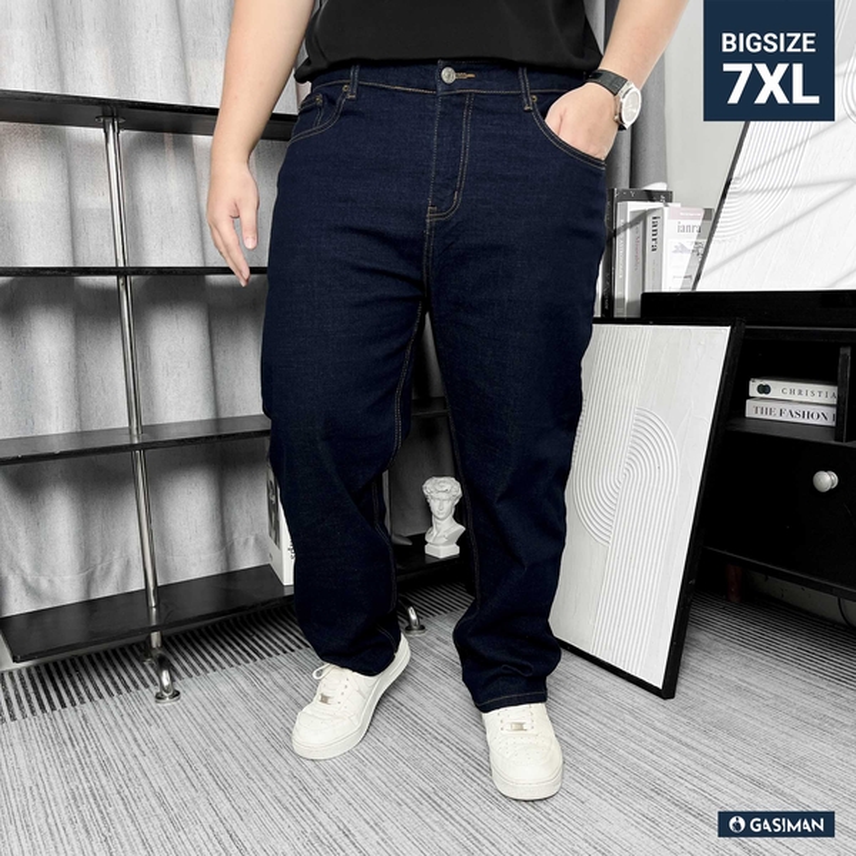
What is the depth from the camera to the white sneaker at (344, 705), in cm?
141.1
